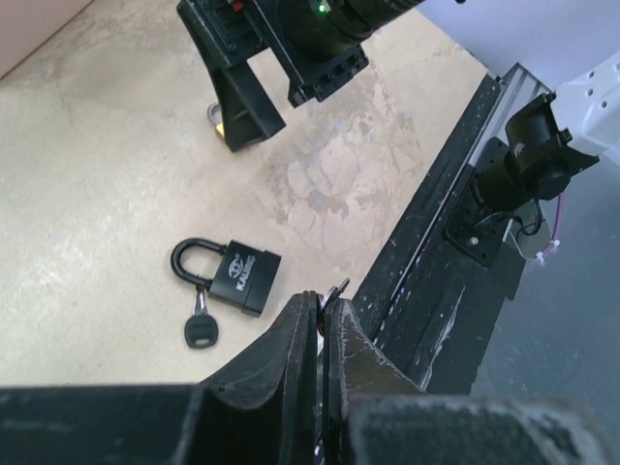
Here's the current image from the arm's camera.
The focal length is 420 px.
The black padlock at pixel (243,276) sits 14 in from the camera.
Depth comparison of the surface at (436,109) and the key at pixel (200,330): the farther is the surface at (436,109).
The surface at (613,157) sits 26 in from the camera.
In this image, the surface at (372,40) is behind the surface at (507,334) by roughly 5 in.
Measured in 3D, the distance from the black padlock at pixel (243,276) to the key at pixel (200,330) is 2 in.
